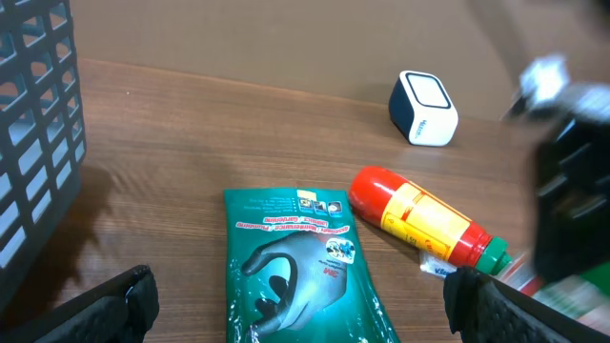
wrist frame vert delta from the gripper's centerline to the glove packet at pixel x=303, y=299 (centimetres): 12.5 down
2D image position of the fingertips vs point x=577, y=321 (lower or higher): higher
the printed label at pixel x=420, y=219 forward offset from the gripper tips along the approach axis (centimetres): 17.5
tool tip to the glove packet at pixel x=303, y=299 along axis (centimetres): 10.4
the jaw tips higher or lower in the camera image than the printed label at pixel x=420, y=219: lower
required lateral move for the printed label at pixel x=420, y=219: right
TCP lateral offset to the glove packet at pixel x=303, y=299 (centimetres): 0.2 to the left
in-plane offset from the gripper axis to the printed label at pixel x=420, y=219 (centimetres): 10.9 to the right; 9.8 down
